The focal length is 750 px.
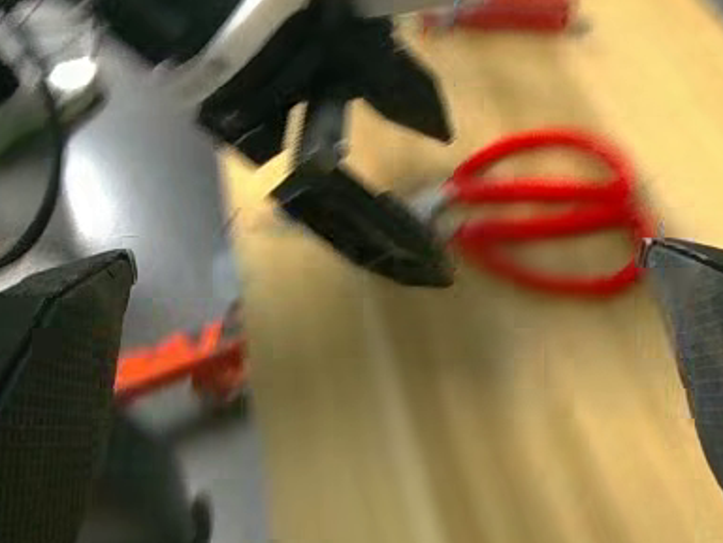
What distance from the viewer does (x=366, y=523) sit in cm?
24.4

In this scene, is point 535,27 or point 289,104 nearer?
point 289,104

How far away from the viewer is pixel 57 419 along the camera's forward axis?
3.04 inches

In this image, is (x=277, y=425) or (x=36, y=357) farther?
(x=277, y=425)

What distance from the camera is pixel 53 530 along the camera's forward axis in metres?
0.077

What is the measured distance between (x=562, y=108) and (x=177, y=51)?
0.208m

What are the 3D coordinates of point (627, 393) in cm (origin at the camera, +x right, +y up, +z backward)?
(9.3, -4.2, -26.8)

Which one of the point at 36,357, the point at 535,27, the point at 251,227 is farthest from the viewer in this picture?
the point at 535,27

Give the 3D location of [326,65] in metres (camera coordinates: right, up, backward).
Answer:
(-0.012, 0.070, -0.248)

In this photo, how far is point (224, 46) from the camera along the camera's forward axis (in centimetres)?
21.9

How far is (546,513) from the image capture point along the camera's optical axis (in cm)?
24.6

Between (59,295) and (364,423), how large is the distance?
19.2 cm

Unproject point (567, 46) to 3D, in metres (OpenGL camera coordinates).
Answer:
(0.109, 0.119, -0.388)

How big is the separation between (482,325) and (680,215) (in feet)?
0.338

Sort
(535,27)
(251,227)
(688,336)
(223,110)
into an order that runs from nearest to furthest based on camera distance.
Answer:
1. (688,336)
2. (223,110)
3. (251,227)
4. (535,27)

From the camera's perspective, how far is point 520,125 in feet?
1.161

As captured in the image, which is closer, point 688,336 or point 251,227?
point 688,336

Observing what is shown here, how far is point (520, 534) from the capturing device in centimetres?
24.3

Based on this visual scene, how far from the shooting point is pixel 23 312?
0.251 feet

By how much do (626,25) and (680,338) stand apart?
0.343 meters

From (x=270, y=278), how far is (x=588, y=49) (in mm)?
215

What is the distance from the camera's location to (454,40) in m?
0.396

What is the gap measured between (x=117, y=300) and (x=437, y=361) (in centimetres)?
18.9
